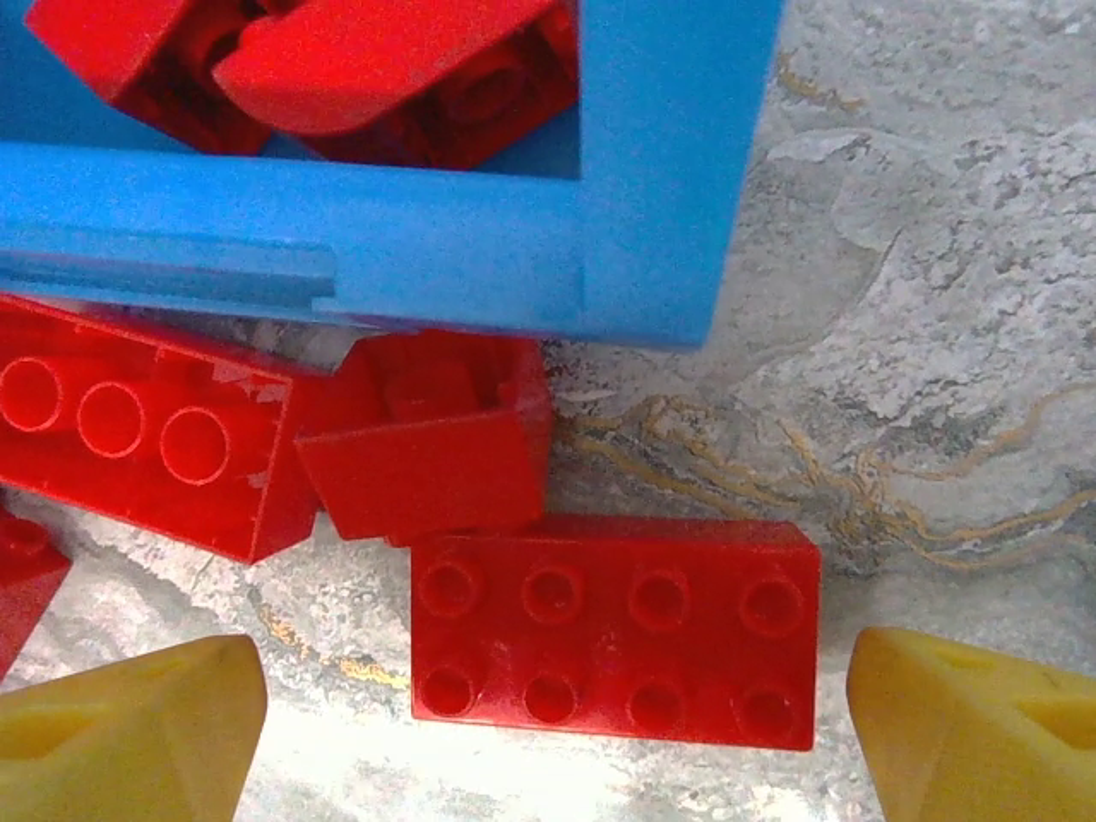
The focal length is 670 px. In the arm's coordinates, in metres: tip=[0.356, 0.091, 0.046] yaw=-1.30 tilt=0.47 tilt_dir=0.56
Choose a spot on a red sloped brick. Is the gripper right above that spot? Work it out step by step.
Red sloped brick: at (428, 437)
Going straight down, the gripper lands at: (566, 641)
Gap right in the image ≈ -0.016 m
Gap up in the image ≈ 0.032 m
Image right, in the arm's axes = (cos(yaw), sin(yaw)) = (cos(-1.30), sin(-1.30)) = (0.267, -0.964)
Image up, in the arm's axes = (-sin(yaw), cos(yaw)) = (0.964, 0.267)
Move = gap right · image right + gap up · image up = -0.016 · (0.267, -0.964) + 0.032 · (0.964, 0.267) = (0.027, 0.024) m
New position = tip + move = (0.356, 0.091) + (0.027, 0.024) = (0.383, 0.115) m
Distance to move = √(0.027² + 0.024²) = 0.036 m
Lined up (within 0.02 m)? 0.036 ≥ 0.02, so no
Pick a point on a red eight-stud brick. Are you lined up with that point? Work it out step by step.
Red eight-stud brick: at (617, 631)
Going straight down, the gripper lands at: (566, 641)
Gap right in the image ≈ 0.008 m
Gap up in the image ≈ 0.002 m
Image right, in the arm's axes = (cos(yaw), sin(yaw)) = (cos(-1.30), sin(-1.30)) = (0.267, -0.964)
Image up, in the arm's axes = (-sin(yaw), cos(yaw)) = (0.964, 0.267)
Move = gap right · image right + gap up · image up = 0.008 · (0.267, -0.964) + 0.002 · (0.964, 0.267) = (0.004, -0.007) m
New position = tip + move = (0.356, 0.091) + (0.004, -0.007) = (0.360, 0.084) m
Distance to move = √(0.004² + (-0.007)²) = 0.008 m
Lined up (within 0.02 m)? 0.008 < 0.02, so yes
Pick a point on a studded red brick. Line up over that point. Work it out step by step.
Studded red brick: at (129, 437)
Going straight down, the gripper lands at: (566, 641)
Gap right in the image ≈ -0.075 m
Gap up in the image ≈ 0.032 m
Image right, in the arm's axes = (cos(yaw), sin(yaw)) = (cos(-1.30), sin(-1.30)) = (0.267, -0.964)
Image up, in the arm's axes = (-sin(yaw), cos(yaw)) = (0.964, 0.267)
Move = gap right · image right + gap up · image up = -0.075 · (0.267, -0.964) + 0.032 · (0.964, 0.267) = (0.011, 0.081) m
New position = tip + move = (0.356, 0.091) + (0.011, 0.081) = (0.367, 0.172) m
Distance to move = √(0.011² + 0.081²) = 0.082 m
Already lined up (within 0.02 m)? 0.082 ≥ 0.02, so no
